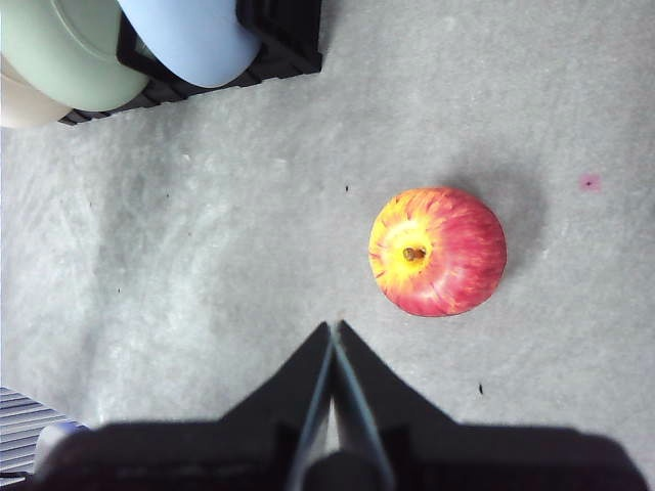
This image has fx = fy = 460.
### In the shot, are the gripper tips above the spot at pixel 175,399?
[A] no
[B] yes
B

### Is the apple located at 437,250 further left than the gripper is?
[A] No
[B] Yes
A

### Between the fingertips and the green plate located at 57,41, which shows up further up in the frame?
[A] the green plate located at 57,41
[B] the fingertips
A

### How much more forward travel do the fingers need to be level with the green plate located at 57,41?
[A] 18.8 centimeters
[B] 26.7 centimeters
B

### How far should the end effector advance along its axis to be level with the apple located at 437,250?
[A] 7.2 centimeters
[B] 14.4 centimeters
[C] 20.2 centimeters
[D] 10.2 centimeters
D

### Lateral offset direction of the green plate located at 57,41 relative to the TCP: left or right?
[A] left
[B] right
A

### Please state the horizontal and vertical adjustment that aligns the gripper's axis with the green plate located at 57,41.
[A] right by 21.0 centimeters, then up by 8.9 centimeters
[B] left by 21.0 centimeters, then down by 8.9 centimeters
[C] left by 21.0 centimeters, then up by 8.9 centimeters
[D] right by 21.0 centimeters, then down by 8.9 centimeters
C

